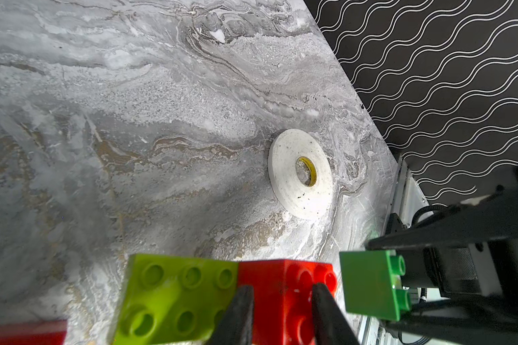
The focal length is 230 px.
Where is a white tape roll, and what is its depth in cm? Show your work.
Pixel: (303, 196)
Edges: (287, 130), (312, 218)
Size in the image = √((312 − 287)² + (218 − 130)²) = 91 px
True size ≈ 11.9 cm
Distance from the camera = focal length × true size ÷ size in the image = 230 × 11.9 ÷ 91 = 30.1 cm
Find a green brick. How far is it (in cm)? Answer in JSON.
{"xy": [179, 293], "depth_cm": 9.8}
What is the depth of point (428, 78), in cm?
49.4
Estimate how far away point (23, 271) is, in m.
0.134
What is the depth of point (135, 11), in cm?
22.8
